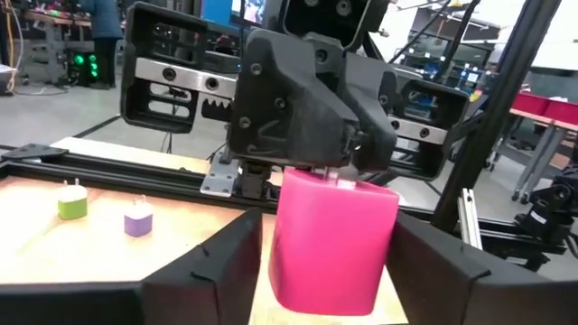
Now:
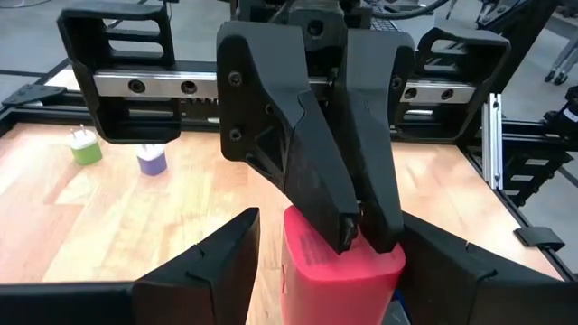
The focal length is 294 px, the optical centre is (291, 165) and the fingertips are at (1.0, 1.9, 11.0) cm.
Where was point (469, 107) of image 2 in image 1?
[443, 148]
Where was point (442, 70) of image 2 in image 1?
[418, 118]
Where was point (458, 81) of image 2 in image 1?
[432, 126]
